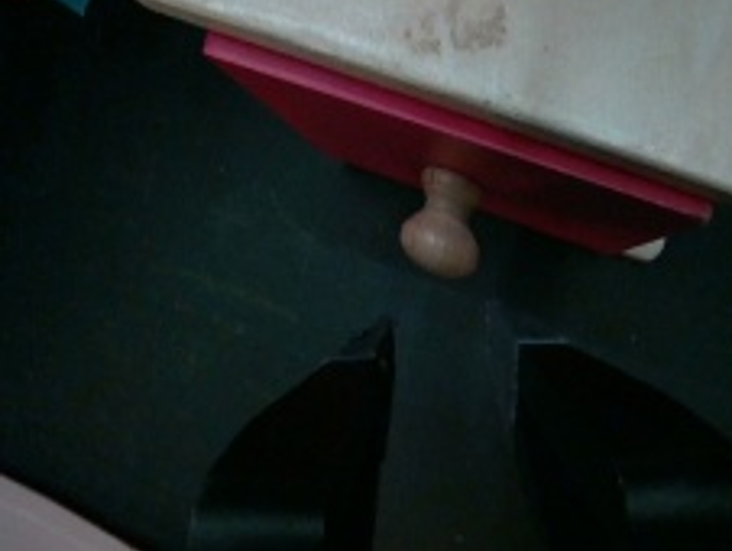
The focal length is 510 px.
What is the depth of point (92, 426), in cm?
22.6
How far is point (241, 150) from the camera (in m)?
0.221
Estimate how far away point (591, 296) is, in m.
0.199
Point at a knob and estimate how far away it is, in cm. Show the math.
Position in the image: (438, 228)
Edges: (403, 223), (468, 223)
Apparent size = 468 - 403 = 65 px
Actual size: about 1.9 cm
Depth = focal length * actual size / apparent size = 510 * 1.9 / 65 = 14.9 cm
